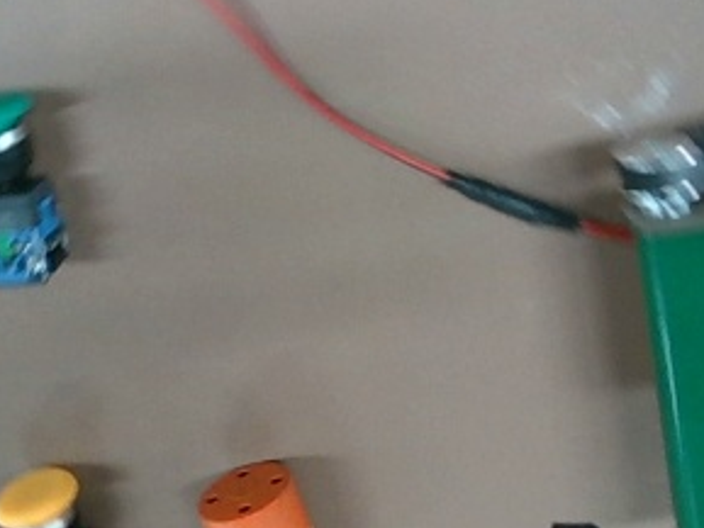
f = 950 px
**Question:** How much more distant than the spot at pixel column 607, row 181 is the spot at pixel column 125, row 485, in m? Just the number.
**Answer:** 0.069

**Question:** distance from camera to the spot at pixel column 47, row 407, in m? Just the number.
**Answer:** 0.453

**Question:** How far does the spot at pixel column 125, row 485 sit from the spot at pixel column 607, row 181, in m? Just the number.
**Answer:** 0.270

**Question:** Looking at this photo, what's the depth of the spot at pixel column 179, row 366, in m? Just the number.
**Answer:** 0.441

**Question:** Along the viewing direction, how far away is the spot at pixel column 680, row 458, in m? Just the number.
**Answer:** 0.370

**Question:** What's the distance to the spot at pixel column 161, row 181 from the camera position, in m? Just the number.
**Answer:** 0.408

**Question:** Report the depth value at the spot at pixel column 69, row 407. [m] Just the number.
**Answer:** 0.452

